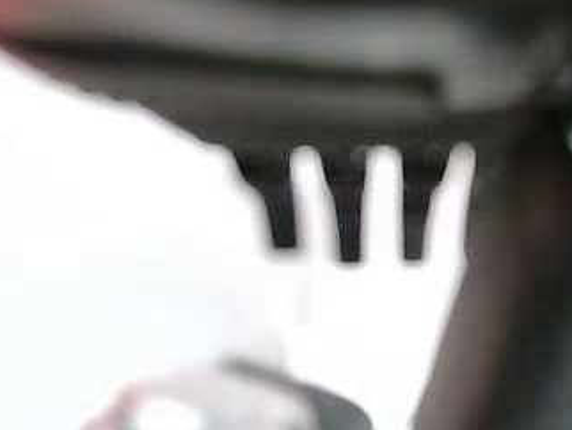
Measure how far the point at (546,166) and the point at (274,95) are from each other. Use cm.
2.8 cm.
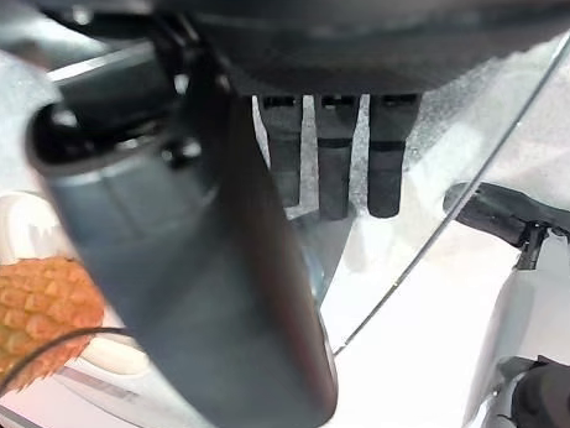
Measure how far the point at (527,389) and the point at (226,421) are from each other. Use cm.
25.4 cm.
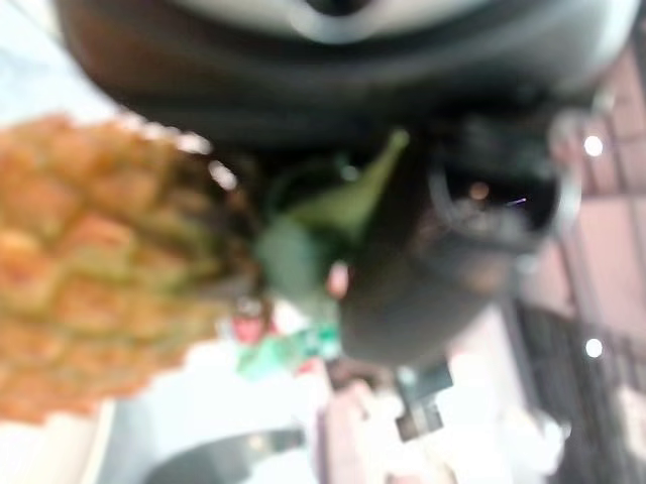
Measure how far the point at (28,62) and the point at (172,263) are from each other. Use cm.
21.5 cm.
